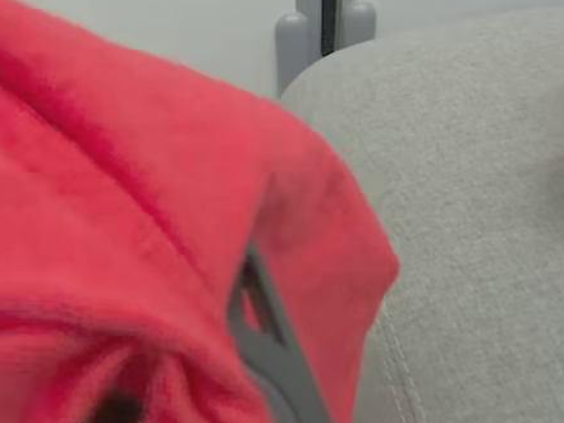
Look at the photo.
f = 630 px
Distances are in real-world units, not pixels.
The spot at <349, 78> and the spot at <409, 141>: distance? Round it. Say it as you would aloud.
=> nine centimetres
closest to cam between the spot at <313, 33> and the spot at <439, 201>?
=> the spot at <439, 201>
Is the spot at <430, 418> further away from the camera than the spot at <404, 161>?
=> no
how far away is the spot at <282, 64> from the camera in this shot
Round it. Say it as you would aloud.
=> seventy-seven centimetres
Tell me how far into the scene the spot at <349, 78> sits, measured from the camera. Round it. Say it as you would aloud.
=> forty-two centimetres
